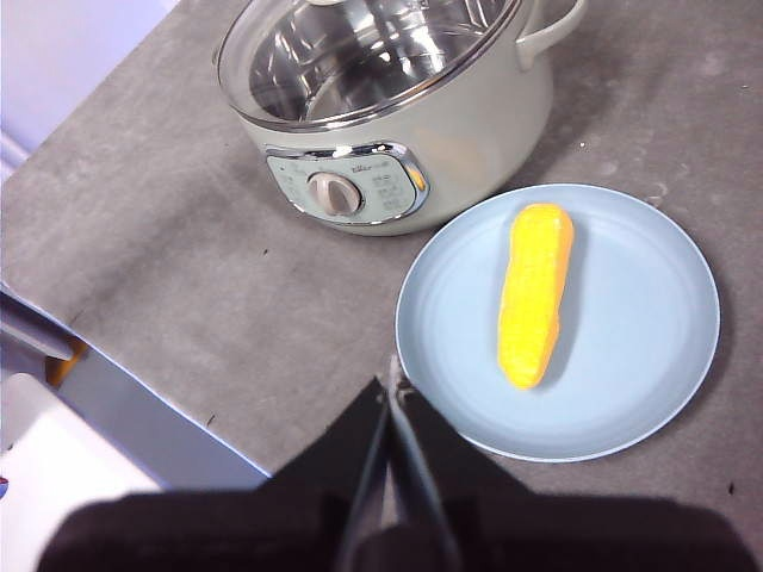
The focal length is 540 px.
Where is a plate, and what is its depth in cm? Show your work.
Location: (639, 312)
Edges: (457, 217), (663, 423)
Apparent size = sqrt((663 - 457)^2 + (423 - 217)^2) = 291 px
Physical size ≈ 19.4 cm
Depth = focal length * physical size / apparent size = 540 * 19.4 / 291 = 36.0 cm
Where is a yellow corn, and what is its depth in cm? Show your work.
Location: (541, 231)
Edges: (519, 386), (547, 203)
Apparent size = sqrt((547 - 519)^2 + (386 - 203)^2) = 185 px
Physical size ≈ 12.7 cm
Depth = focal length * physical size / apparent size = 540 * 12.7 / 185 = 37.1 cm
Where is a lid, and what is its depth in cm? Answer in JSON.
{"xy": [303, 64], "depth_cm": 48.2}
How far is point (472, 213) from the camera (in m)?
0.406
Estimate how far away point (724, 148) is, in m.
0.389
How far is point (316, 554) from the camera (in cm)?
5.4
